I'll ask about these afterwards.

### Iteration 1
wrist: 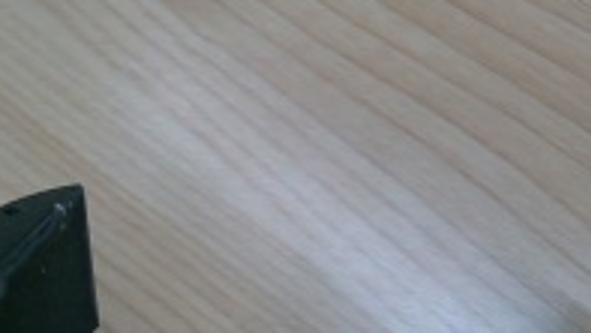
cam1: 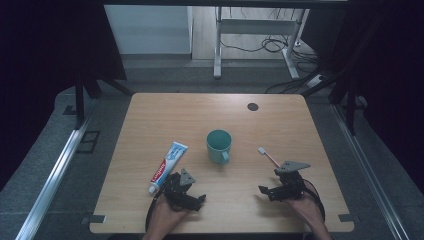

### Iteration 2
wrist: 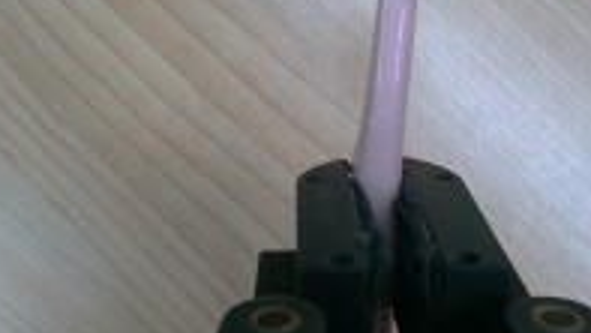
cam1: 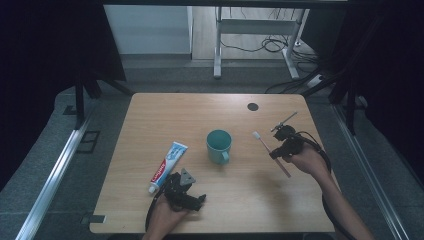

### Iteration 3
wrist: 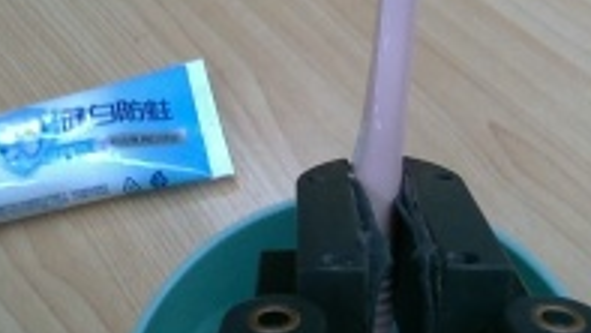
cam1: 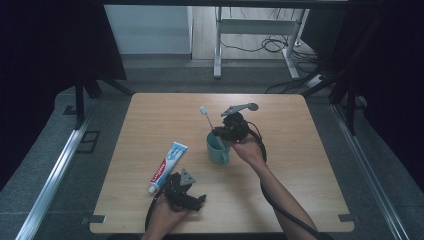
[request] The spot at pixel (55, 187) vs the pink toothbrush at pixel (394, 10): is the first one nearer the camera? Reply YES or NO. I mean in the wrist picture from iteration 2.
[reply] NO
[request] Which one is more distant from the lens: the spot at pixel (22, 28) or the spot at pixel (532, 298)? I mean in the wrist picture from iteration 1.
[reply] Looks like the spot at pixel (22, 28).
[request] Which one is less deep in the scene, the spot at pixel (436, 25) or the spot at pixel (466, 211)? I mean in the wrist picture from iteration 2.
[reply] The closer one is the spot at pixel (466, 211).
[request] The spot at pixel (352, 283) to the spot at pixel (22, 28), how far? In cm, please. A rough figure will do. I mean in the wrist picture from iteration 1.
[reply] About 11 cm apart.
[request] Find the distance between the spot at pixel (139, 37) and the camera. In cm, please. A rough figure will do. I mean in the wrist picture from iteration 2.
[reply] It's about 20 cm away.
